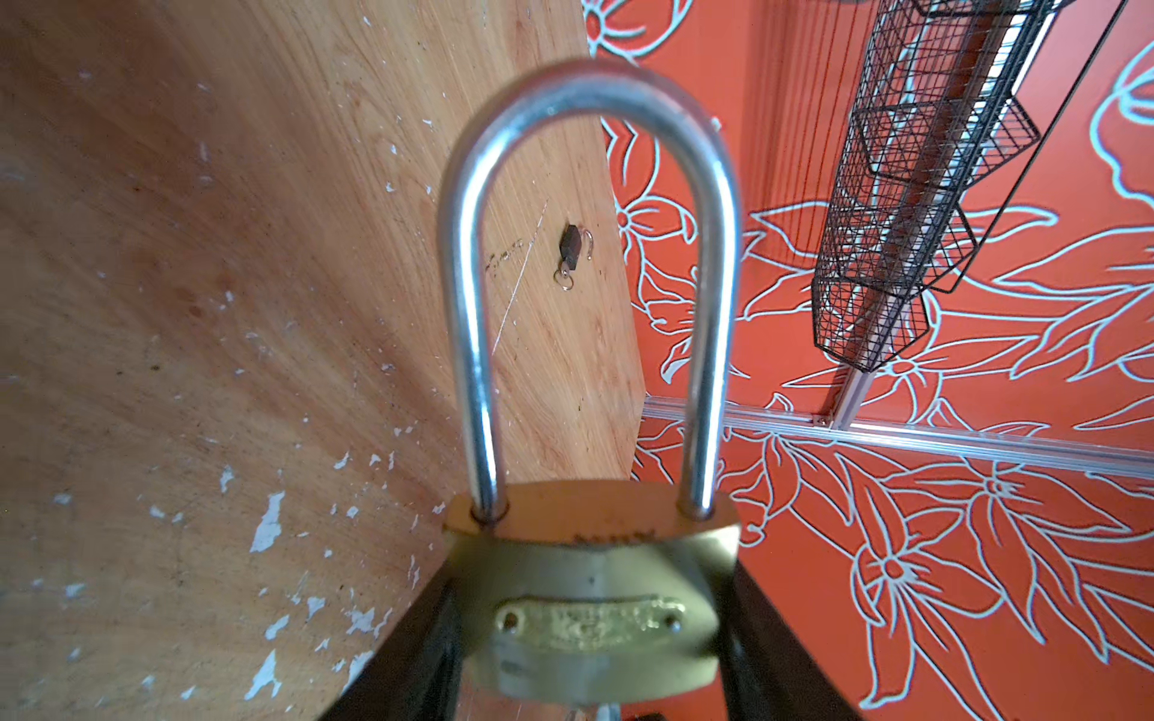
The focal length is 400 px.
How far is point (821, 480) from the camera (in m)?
0.787
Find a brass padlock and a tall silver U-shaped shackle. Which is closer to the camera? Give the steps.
Brass padlock: at (591, 569), depth ≈ 7.6 cm
Tall silver U-shaped shackle: at (579, 86), depth ≈ 5.5 cm
Depths: 5.5 < 7.6
Closer to the camera: tall silver U-shaped shackle
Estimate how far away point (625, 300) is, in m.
0.662
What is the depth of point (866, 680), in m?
0.601
